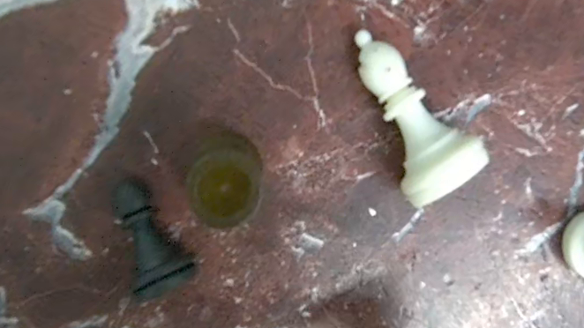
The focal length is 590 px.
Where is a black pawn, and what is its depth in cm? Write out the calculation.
Position in the image: (164, 265)
Endpoints: (143, 184), (167, 292)
Span in pixels = sqrt((167 - 143)**2 + (292 - 184)**2) = 111 px
Physical span ~ 2.2 cm
Distance from the camera = focal length * physical span / span in pixels = 590 * 2.2 / 111 = 11.7 cm
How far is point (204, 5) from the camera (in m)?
0.130
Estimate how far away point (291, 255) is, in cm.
13.8
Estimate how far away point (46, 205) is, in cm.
13.0
